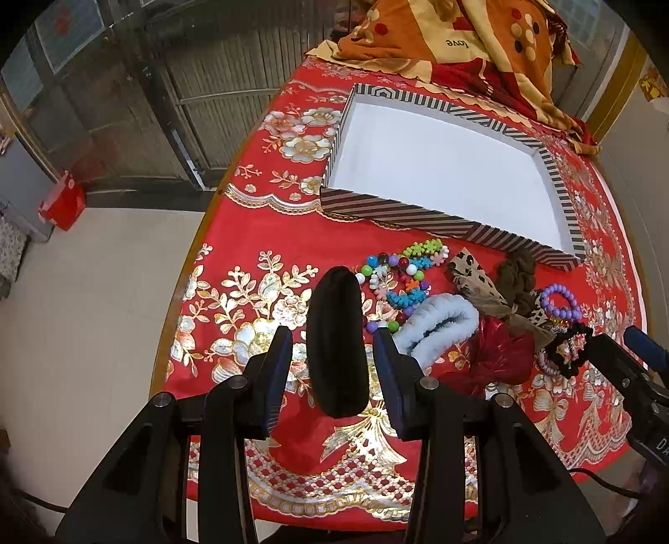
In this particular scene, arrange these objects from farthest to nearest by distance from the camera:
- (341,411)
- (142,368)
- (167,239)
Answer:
1. (167,239)
2. (142,368)
3. (341,411)

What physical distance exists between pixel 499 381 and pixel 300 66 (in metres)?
0.570

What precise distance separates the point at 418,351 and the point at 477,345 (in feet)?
0.243

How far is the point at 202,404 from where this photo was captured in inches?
2.84

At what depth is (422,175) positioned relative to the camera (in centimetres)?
27.4

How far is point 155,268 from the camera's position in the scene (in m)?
1.133

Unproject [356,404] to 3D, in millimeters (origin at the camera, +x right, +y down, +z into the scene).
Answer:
(16, 80, 144)

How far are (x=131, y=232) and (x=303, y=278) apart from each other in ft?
5.144

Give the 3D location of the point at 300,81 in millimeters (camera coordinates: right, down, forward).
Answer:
(-54, -330, 350)

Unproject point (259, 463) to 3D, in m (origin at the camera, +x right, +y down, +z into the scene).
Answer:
(-0.059, 0.156, 0.165)

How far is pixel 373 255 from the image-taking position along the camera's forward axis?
21.7 centimetres

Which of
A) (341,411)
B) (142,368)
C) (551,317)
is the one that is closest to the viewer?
(341,411)

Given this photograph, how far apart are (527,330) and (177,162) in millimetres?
1426

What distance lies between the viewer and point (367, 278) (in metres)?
0.227

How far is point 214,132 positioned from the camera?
94.3 centimetres

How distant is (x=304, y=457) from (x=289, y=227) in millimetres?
208

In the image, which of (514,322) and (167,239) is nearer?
(514,322)

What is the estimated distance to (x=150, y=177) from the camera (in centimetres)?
118.0

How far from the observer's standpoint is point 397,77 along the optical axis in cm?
38.3

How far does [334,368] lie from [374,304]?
0.079m

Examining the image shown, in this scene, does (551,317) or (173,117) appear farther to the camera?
(173,117)

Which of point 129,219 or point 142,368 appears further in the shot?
point 129,219

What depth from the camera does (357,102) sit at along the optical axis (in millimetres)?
329
